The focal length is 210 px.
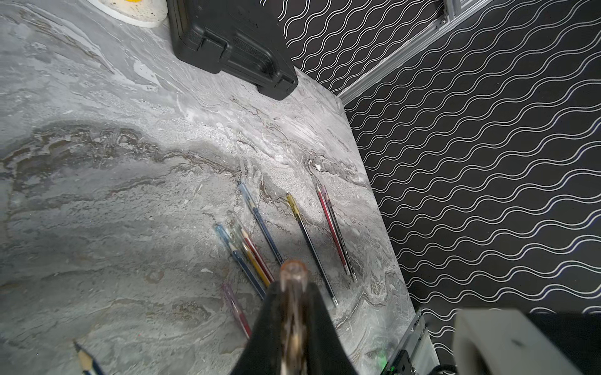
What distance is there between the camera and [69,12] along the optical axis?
22.9 centimetres

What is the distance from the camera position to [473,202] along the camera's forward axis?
55.8 cm

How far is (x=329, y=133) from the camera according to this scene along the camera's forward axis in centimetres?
61.9

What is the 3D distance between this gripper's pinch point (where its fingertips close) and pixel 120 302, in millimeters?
176

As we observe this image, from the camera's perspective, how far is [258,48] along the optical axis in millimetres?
380

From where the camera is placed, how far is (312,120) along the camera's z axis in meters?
0.570

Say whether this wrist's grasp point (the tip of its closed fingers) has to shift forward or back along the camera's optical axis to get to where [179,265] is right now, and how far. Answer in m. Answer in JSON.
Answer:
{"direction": "forward", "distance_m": 0.123}

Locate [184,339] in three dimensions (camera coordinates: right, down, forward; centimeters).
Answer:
(-10.6, 14.4, 19.9)

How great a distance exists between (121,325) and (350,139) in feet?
2.276

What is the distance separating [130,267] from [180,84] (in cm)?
23.1

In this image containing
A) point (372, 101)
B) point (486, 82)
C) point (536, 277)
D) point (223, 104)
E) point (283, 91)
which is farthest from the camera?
point (372, 101)

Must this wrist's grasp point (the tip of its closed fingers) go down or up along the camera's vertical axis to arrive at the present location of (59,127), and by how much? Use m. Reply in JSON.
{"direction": "up", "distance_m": 0.092}

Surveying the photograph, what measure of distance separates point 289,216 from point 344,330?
0.207 m

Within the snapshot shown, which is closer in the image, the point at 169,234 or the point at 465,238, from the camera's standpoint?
the point at 169,234

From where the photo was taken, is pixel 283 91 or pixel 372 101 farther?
pixel 372 101

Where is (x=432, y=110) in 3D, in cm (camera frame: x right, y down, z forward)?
(42.4, -19.6, 64.9)

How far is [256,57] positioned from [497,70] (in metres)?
0.634

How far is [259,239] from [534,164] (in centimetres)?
64.8

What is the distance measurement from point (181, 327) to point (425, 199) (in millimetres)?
671

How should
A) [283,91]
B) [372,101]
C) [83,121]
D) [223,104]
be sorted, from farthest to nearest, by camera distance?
[372,101] > [283,91] > [223,104] > [83,121]

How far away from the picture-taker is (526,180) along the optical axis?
19.53 inches

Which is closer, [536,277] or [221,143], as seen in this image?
[221,143]

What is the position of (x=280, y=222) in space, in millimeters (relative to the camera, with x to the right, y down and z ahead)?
(-25, 69, 347)

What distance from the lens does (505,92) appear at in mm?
538

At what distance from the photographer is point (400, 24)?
2.066ft

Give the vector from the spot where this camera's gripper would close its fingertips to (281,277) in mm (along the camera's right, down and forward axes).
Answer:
(-6, -8, 1)

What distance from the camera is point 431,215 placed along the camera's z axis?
2.041 feet
